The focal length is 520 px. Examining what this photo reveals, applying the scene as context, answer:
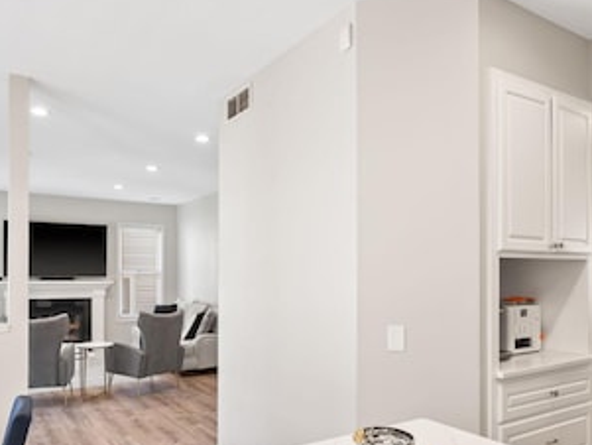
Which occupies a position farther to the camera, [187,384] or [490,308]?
[187,384]

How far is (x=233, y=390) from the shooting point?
375 cm

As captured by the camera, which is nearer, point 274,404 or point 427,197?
point 427,197

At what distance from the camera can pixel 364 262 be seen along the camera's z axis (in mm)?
2630

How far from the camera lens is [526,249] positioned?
2.68 meters

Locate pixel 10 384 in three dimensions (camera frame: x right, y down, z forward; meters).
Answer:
(-1.95, 1.11, 3.39)

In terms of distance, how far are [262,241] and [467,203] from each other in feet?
4.58

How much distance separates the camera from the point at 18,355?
11.2ft

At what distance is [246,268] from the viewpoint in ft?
11.9

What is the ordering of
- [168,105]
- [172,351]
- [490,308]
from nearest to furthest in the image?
[490,308], [168,105], [172,351]

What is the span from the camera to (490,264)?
255cm

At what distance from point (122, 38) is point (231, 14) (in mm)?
701

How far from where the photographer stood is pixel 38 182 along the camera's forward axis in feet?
24.2

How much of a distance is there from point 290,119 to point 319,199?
0.60 meters

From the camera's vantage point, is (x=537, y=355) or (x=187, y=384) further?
(x=187, y=384)

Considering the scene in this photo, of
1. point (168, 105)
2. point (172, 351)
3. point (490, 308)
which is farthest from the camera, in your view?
point (172, 351)

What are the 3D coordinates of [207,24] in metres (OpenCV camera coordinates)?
(-0.49, -1.07, 2.94)

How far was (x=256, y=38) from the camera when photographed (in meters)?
3.12

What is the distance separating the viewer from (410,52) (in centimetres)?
268

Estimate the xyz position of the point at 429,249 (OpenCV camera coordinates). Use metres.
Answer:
(0.65, 0.14, 2.59)

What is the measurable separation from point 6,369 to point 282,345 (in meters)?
1.89

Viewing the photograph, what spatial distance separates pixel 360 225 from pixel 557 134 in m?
1.18

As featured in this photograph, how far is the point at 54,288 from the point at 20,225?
4.97 metres
